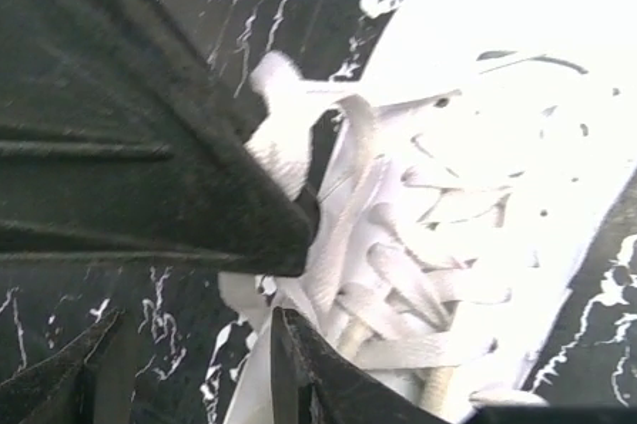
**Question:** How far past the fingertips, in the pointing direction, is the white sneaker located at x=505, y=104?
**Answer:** 5.5 cm

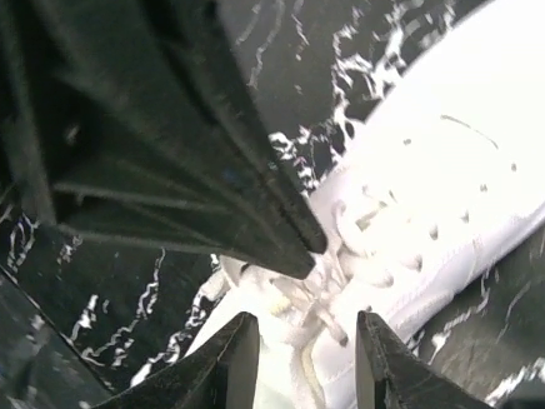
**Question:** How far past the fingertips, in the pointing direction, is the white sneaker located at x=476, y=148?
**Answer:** 8.5 cm

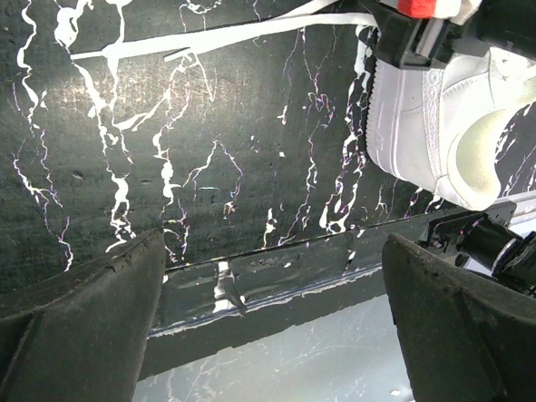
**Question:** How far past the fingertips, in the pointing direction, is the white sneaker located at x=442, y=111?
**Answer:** 15.1 cm

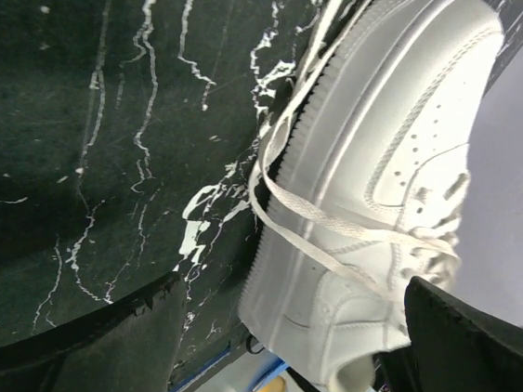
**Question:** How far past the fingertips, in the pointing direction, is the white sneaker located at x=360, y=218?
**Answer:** 5.1 cm

